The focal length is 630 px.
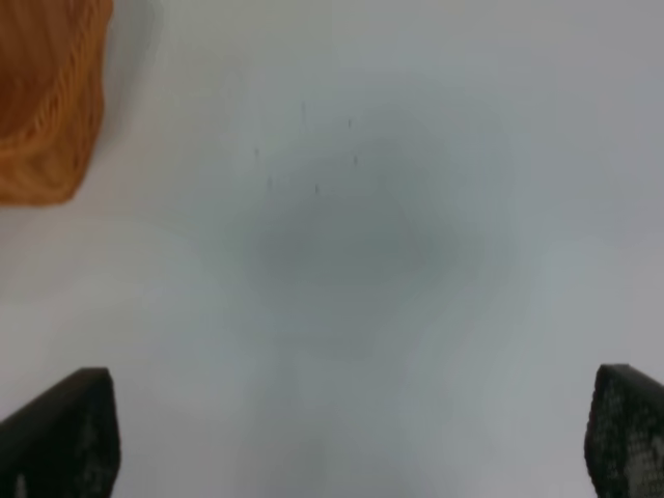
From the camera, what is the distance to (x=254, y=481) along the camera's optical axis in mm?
349

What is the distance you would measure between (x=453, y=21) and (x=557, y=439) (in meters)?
0.349

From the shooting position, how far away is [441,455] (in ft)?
1.170

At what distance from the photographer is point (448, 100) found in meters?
0.494

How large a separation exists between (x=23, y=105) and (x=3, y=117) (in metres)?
0.017

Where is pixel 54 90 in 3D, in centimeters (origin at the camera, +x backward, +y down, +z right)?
(-38.6, -9.6, -16.9)

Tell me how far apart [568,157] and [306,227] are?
0.200 metres

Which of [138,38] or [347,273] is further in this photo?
[138,38]

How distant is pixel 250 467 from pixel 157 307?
119 millimetres

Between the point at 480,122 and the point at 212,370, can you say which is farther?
the point at 480,122

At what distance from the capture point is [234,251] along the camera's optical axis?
0.425 metres

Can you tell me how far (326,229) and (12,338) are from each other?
0.208 metres

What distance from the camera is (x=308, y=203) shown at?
0.445 metres

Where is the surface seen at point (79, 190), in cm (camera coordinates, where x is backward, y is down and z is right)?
(-45.1, -4.2, -18.1)

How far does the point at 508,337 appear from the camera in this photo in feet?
1.293

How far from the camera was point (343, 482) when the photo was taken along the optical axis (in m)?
0.349

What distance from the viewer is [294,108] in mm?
488

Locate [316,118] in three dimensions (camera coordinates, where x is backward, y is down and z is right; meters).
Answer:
(-0.483, -0.100, -0.013)

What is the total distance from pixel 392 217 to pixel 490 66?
6.57 inches

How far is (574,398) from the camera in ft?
1.228

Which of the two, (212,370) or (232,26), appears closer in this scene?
(212,370)
